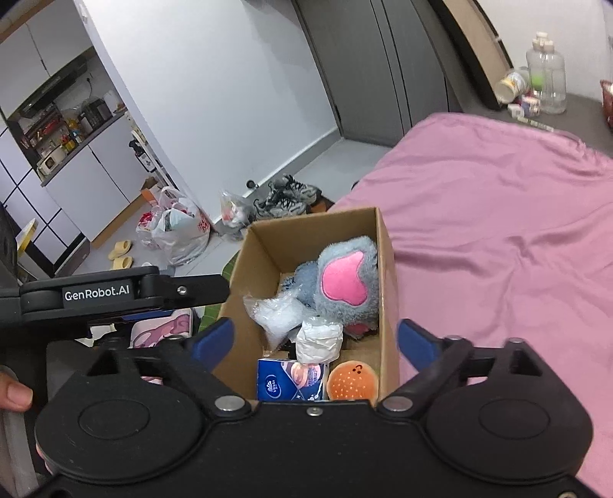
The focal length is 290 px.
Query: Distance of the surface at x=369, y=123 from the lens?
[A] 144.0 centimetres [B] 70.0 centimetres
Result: [A] 144.0 centimetres
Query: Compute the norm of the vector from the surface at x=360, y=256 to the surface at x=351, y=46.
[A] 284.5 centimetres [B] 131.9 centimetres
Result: [B] 131.9 centimetres
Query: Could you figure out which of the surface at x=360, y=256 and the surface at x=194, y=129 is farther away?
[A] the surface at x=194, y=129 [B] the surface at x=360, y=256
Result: [A] the surface at x=194, y=129
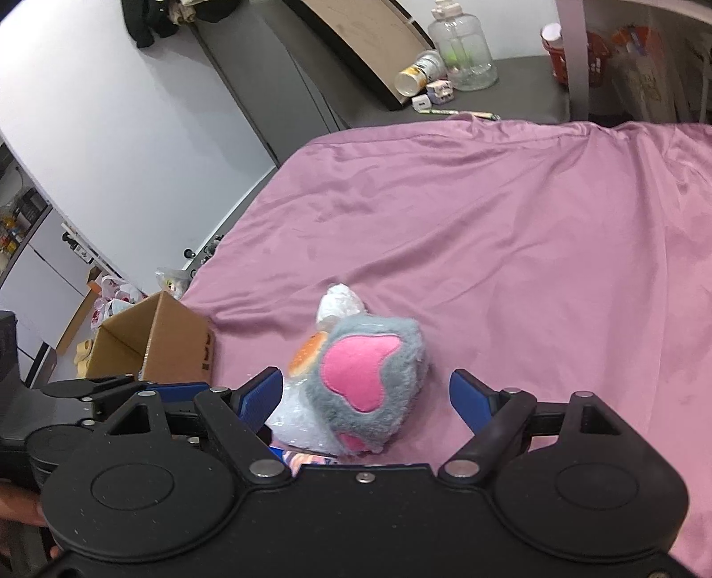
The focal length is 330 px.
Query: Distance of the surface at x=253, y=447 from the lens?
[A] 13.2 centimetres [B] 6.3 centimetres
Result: [B] 6.3 centimetres
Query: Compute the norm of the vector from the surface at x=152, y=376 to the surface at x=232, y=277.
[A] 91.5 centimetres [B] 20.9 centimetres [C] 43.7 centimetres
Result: [B] 20.9 centimetres
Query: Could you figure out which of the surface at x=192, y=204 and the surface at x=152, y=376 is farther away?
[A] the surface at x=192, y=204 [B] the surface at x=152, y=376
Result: [A] the surface at x=192, y=204
